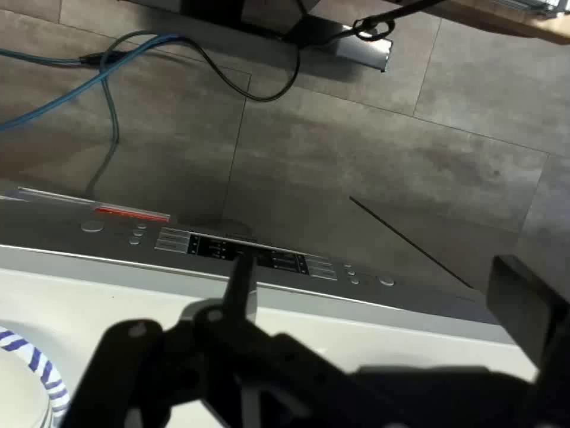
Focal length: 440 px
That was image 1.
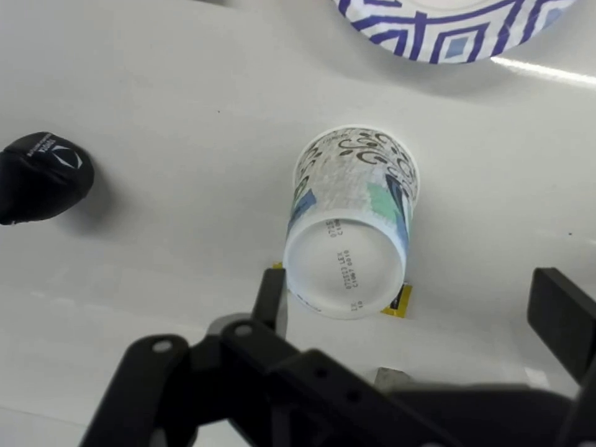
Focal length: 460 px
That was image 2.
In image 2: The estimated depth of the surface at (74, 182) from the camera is 31.5 centimeters.
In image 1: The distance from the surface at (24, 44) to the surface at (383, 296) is 112.2 centimeters.
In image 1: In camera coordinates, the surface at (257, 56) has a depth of 118.4 centimeters.
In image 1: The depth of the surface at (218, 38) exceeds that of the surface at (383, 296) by 72.2 centimeters.
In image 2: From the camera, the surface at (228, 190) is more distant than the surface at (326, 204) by 11.7 centimeters.
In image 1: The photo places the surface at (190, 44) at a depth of 115.1 centimeters.
